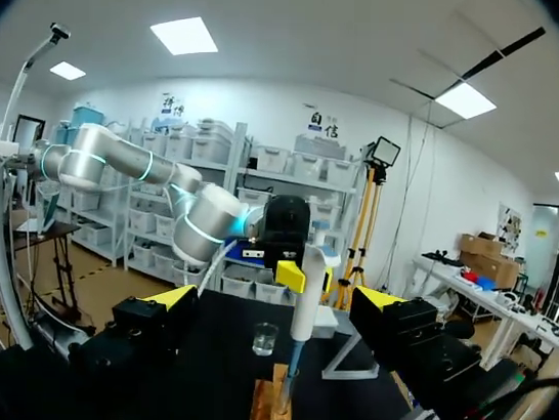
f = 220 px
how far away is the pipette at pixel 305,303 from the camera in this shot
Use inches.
Close to 8.3 inches.
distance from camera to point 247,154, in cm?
It's 218.5 centimeters away.
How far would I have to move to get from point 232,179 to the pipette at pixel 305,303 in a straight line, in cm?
182.3 centimeters or so.
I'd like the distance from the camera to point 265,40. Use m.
I'd say 1.600 meters.
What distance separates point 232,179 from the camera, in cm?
The camera is 193.7 centimeters from point 232,179.
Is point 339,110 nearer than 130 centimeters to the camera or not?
No.
